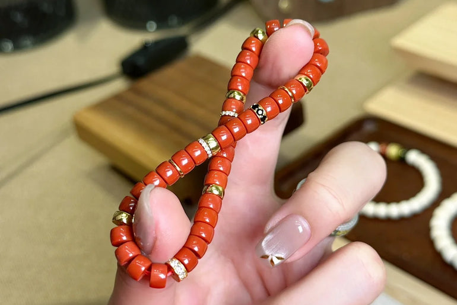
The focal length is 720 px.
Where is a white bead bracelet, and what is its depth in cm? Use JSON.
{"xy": [416, 199], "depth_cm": 30.7}
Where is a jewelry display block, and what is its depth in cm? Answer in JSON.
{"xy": [161, 119], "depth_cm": 33.7}
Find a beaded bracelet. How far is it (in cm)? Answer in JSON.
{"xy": [217, 154], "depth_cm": 21.7}
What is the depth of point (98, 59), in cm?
45.0
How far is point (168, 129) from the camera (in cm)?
33.0
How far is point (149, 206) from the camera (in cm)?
18.8
